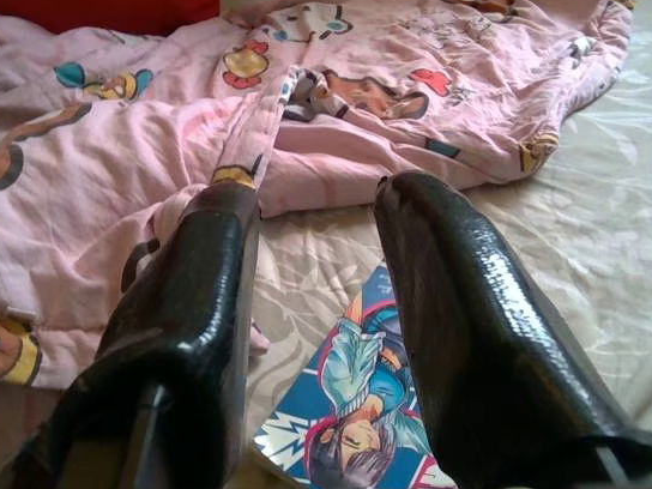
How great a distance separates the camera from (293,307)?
39.0cm

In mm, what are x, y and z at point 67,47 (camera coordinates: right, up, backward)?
(-323, 246, -580)

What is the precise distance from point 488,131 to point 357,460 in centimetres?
35.0

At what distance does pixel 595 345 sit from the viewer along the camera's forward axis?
0.366 meters

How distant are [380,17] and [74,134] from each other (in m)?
0.615

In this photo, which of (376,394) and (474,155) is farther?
(474,155)

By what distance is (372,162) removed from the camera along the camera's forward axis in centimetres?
46.9

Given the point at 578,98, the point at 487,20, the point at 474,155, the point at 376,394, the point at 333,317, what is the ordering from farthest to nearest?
1. the point at 487,20
2. the point at 578,98
3. the point at 474,155
4. the point at 333,317
5. the point at 376,394

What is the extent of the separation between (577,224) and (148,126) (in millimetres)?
420

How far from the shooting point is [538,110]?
558 millimetres

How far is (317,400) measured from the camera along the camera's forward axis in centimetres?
32.0

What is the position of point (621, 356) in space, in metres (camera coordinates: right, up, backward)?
(0.214, -0.081, -0.359)

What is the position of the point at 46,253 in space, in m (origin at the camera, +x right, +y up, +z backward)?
(-0.214, -0.007, -0.360)

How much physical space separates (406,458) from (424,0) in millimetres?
872

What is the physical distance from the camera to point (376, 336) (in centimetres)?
36.0

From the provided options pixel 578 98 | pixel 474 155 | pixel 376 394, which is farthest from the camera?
pixel 578 98

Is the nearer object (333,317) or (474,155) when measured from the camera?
(333,317)

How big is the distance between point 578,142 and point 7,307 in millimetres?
605

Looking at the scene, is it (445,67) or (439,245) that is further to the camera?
(445,67)

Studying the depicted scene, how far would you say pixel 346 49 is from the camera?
73.2 centimetres

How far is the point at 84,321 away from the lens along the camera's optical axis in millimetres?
351

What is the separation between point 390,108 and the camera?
0.593m

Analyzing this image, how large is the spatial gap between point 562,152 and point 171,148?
435 millimetres
